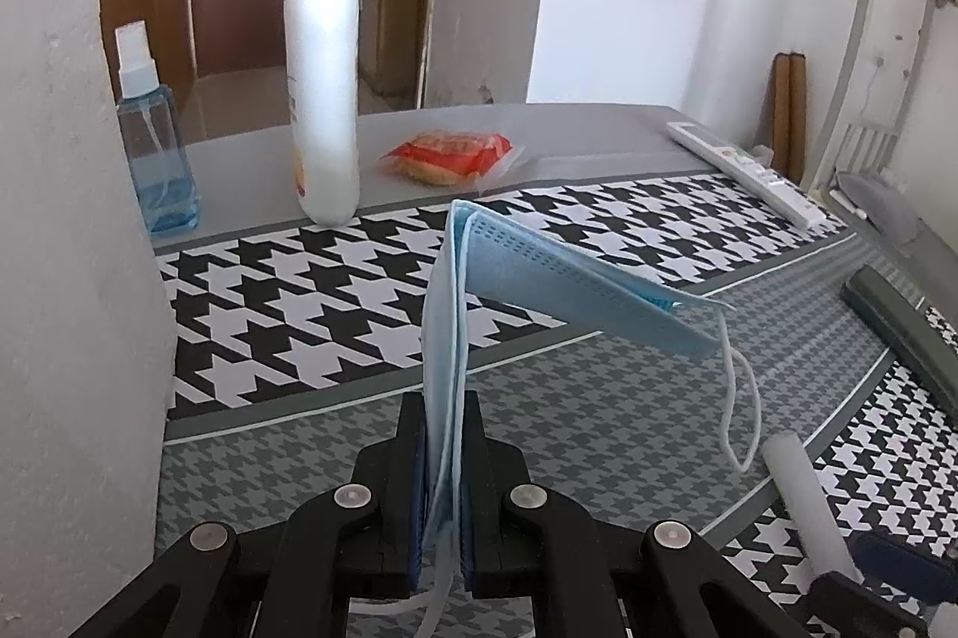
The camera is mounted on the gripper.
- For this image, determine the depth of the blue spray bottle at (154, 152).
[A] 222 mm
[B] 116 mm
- [A] 222 mm
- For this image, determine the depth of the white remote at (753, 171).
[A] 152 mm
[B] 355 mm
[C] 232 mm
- [B] 355 mm
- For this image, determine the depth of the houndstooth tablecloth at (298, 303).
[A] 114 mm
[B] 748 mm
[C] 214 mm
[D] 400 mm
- [C] 214 mm
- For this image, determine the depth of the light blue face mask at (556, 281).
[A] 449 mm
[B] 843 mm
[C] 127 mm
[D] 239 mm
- [C] 127 mm
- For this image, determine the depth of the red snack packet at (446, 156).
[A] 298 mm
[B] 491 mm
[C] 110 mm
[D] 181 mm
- [A] 298 mm
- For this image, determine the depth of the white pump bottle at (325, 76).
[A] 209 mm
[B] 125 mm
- [A] 209 mm
